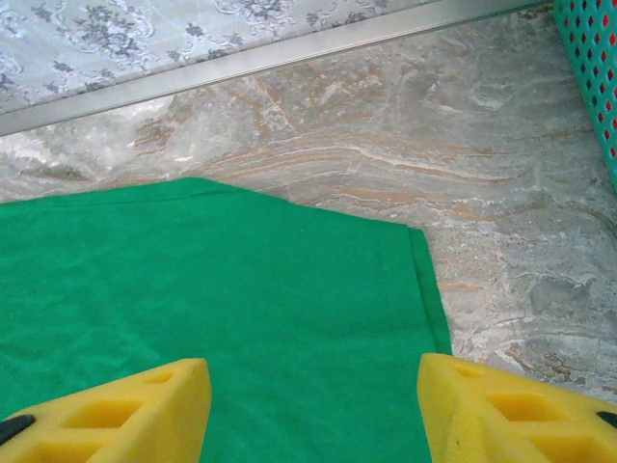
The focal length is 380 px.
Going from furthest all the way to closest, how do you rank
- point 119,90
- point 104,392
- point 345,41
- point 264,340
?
point 119,90
point 345,41
point 264,340
point 104,392

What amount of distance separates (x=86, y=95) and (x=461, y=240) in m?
0.316

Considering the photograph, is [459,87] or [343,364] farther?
[459,87]

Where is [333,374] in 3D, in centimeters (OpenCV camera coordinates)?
(1.4, 8.6, 22.5)

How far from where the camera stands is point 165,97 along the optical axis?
11.59 inches

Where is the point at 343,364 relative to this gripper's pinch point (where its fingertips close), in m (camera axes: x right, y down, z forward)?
(0.019, 0.044, 0.132)

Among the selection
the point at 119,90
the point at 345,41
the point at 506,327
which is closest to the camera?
the point at 506,327

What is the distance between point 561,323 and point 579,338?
1.1cm

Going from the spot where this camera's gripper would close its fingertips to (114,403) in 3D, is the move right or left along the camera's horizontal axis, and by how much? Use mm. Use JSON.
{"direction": "left", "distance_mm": 39}

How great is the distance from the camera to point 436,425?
0.270 ft

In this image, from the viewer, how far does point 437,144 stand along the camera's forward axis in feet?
0.801

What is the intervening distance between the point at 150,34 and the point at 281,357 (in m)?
0.252

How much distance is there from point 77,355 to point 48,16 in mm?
233

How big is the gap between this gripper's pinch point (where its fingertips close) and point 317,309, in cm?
14.3

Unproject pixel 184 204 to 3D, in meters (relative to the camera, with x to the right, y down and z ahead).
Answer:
(-0.090, -0.019, 0.271)

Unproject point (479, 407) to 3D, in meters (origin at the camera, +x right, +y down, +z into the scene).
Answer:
(0.030, 0.031, 0.065)

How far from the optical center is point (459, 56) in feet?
0.832

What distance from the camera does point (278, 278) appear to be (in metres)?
0.245

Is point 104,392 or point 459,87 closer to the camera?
point 104,392

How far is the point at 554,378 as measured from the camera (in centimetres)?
20.4

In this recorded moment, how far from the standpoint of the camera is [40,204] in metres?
0.295

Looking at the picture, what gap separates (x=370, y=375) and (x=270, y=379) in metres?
0.061

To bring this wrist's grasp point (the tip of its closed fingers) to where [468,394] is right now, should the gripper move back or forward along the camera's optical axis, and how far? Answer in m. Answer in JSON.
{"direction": "back", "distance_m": 0.024}

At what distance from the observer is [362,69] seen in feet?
0.872

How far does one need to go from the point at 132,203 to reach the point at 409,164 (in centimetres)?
20.1

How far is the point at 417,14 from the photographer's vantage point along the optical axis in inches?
10.52

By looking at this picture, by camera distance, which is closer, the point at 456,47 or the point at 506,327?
the point at 506,327
